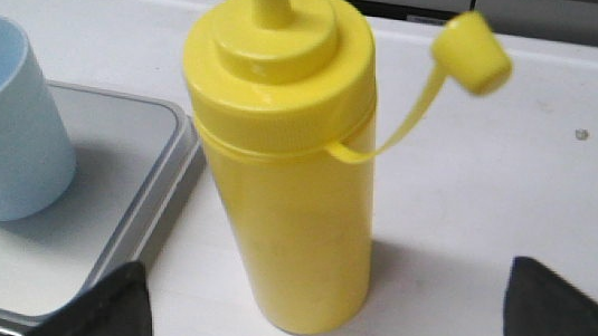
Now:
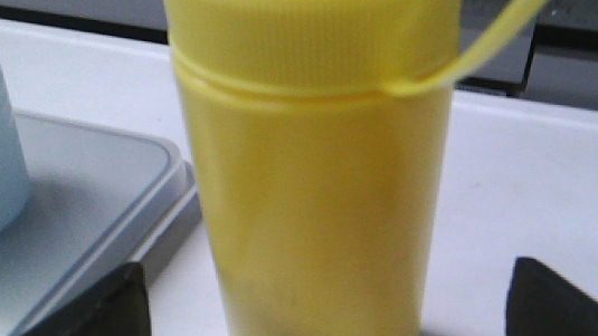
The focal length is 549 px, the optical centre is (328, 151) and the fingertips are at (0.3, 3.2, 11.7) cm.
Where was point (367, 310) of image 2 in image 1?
[330, 254]
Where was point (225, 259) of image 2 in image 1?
[236, 225]
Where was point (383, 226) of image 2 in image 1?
[336, 210]
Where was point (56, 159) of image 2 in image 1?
[89, 123]
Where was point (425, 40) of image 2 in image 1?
[353, 114]
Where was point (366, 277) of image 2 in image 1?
[327, 238]
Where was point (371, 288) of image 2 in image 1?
[332, 242]
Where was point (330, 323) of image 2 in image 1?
[307, 263]
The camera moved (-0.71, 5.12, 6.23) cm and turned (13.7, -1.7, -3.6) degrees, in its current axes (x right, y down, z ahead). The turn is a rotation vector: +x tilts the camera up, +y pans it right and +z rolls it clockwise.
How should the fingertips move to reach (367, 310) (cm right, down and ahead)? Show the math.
Same point in image 1: (330, 254)
Lens distortion: small
Without the rotation = (330, 254) rotated by (-13.7, 1.7, 3.6) degrees = (336, 400)
Parallax in y = 400 - 310 = 90 px
Pixels from centre = 400 - 151 = 249 px
Depth = (focal length · move down - pixels from centre · move ahead) / parallax = (549 · 5.12 - 249 · 6.23) / 90 = (2810.88 - 1551.27) / 90 = 1259.61 / 90 = 14.0 cm
Right of the camera = (x - centre x) · depth / focal length = (367 - 328) · 14.0 / 549 = 1.0 cm
Down from the camera = (y - centre y) · depth / focal length = (310 - 151) · 14.0 / 549 = 4.1 cm
Offset = (right, down, depth) - fingertips = (1.0, 4.1, 14.0) - (0.3, 3.2, 11.7) = (0.7, 0.9, 2.3) cm
Between the fingers? no
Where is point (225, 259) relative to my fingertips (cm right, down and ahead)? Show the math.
Same point in image 1: (236, 225)
Lens distortion: small
Without the rotation = (236, 225) rotated by (-13.7, 1.7, 3.6) degrees = (239, 359)
Parallax in y = 359 - 259 = 100 px
Pixels from centre = 359 - 151 = 208 px
Depth = (focal length · move down - pixels from centre · move ahead) / parallax = (549 · 5.12 - 208 · 6.23) / 100 = (2810.88 - 1295.84) / 100 = 1515.04 / 100 = 15.2 cm
Right of the camera = (x - centre x) · depth / focal length = (225 - 328) · 15.2 / 549 = -2.9 cm
Down from the camera = (y - centre y) · depth / focal length = (259 - 151) · 15.2 / 549 = 3.0 cm
Offset = (right, down, depth) - fingertips = (-2.9, 3.0, 15.2) - (0.3, 3.2, 11.7) = (-3.2, -0.2, 3.5) cm
Between the fingers? no
